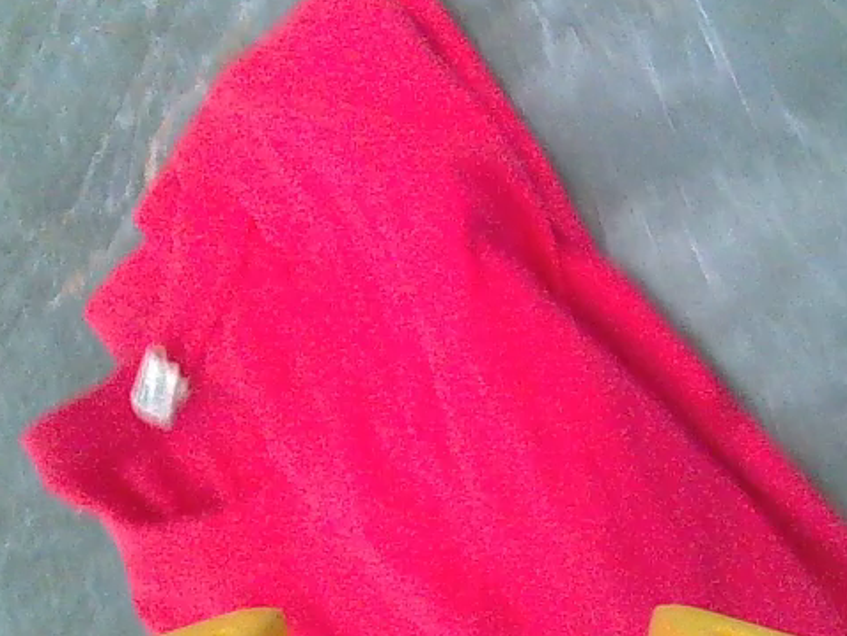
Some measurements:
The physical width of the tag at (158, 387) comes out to 1.9 cm.
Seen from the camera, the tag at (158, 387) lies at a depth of 24.3 cm.
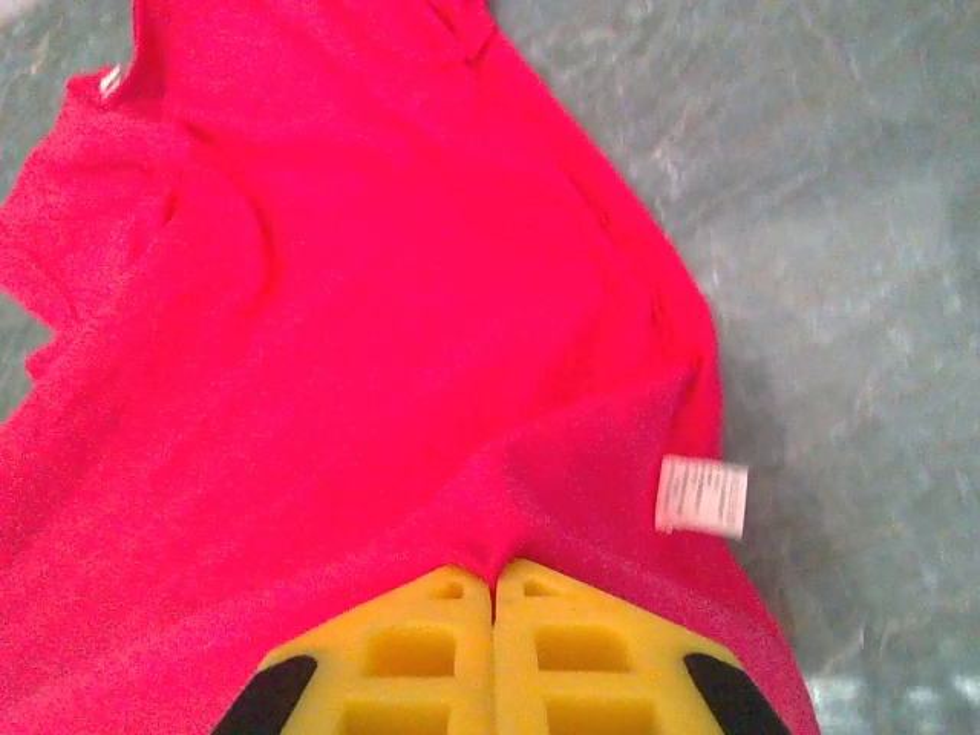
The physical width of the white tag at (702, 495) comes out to 4.1 cm.
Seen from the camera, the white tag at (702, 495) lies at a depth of 27.7 cm.
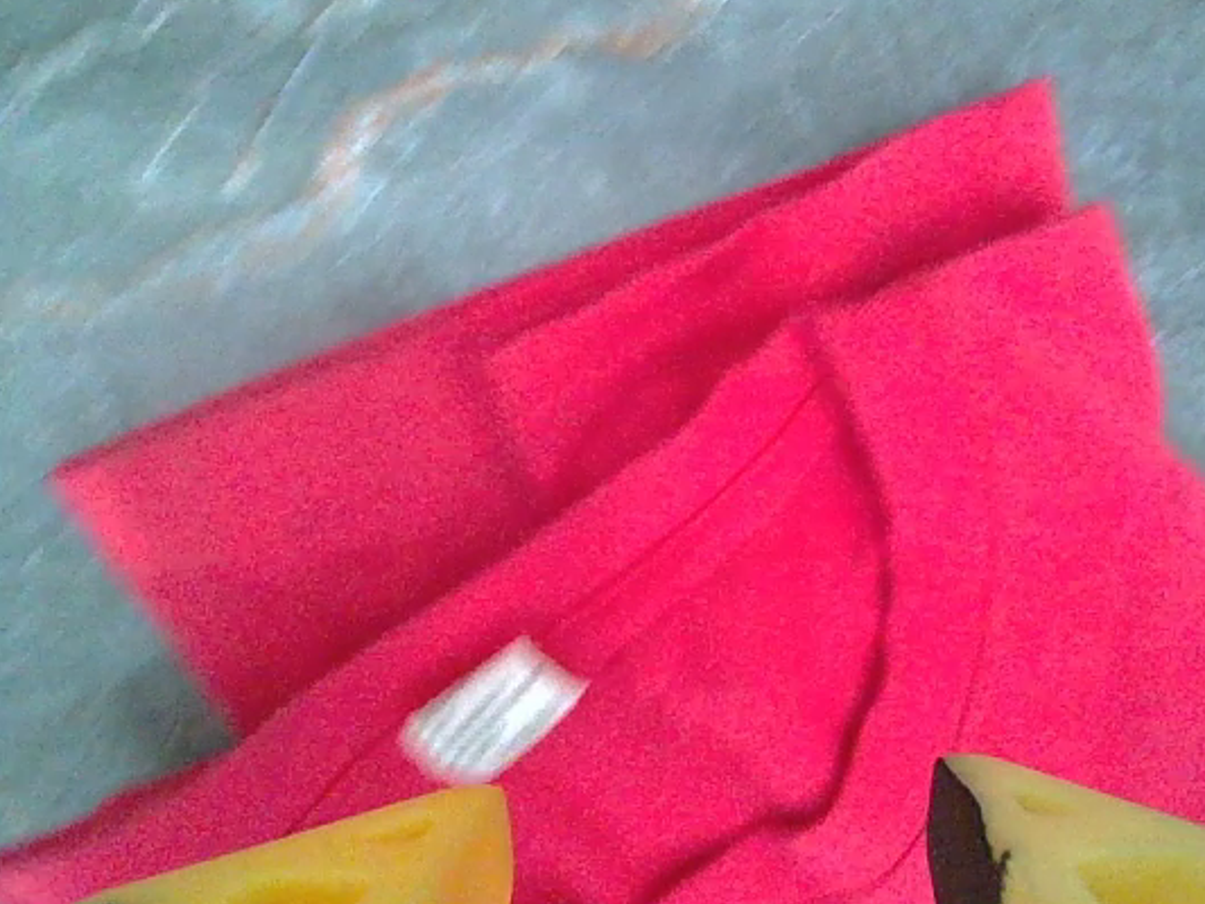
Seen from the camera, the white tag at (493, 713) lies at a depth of 15.1 cm.
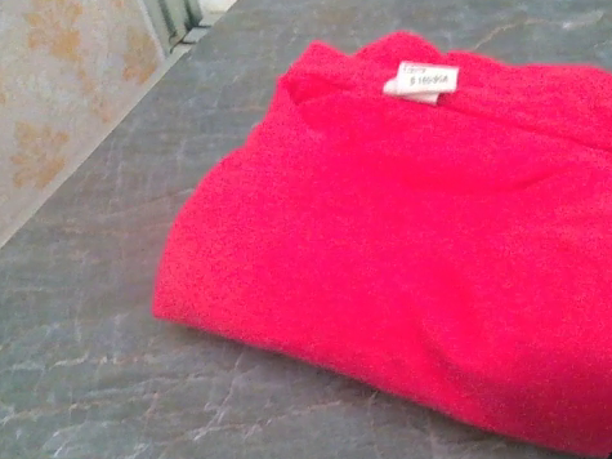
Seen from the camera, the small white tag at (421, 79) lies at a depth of 20.4 cm.
